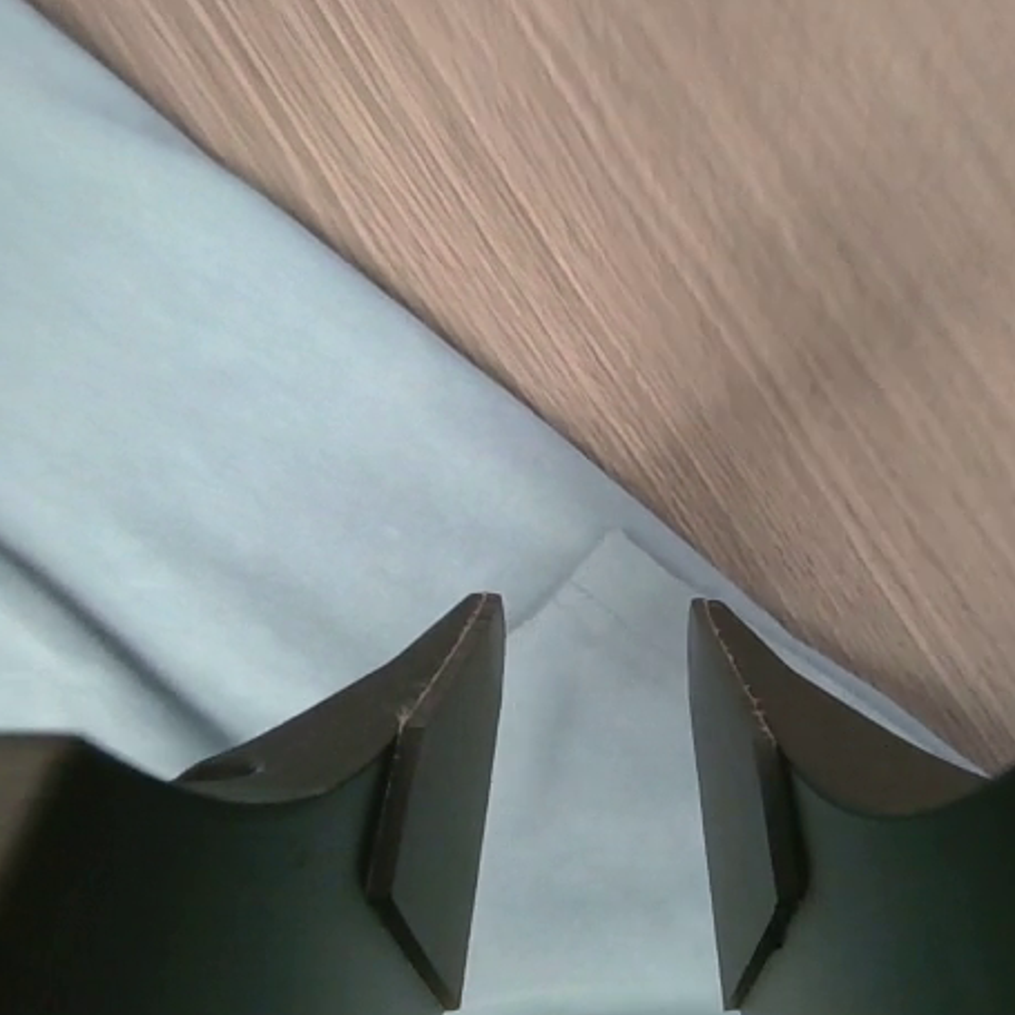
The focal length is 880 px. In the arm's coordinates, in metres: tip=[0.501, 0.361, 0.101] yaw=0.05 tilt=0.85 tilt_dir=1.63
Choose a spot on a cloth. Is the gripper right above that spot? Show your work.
Cloth: at (195, 478)
Going straight down, the gripper lands at: (600, 577)
Error right in the image ≈ -0.105 m
Error up in the image ≈ 0.024 m
Image right, in the arm's axes = (cos(yaw), sin(yaw)) = (cos(0.05), sin(0.05)) = (0.999, 0.050)
Image up, in the arm's axes = (-sin(yaw), cos(yaw)) = (-0.050, 0.999)
Move = error right · image right + error up · image up = -0.105 · (0.999, 0.050) + 0.024 · (-0.050, 0.999) = (-0.106, 0.019) m
New position = tip + move = (0.501, 0.361) + (-0.106, 0.019) = (0.395, 0.380) m
Distance to move = √((-0.106)² + 0.019²) = 0.108 m
Lined up (within 0.02 m)? 0.108 ≥ 0.02, so no
